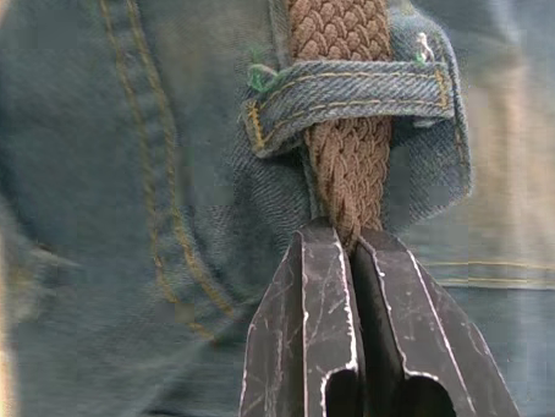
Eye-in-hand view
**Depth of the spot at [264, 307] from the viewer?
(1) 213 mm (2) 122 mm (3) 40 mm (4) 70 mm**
(4)

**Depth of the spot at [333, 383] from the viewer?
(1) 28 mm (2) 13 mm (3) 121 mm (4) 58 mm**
(4)

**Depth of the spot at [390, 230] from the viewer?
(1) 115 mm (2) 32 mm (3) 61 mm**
(1)

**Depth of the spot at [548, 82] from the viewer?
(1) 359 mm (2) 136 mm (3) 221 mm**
(3)

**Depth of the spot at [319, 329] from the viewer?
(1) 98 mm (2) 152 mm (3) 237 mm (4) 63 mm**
(4)

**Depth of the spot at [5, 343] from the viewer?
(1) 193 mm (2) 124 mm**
(2)

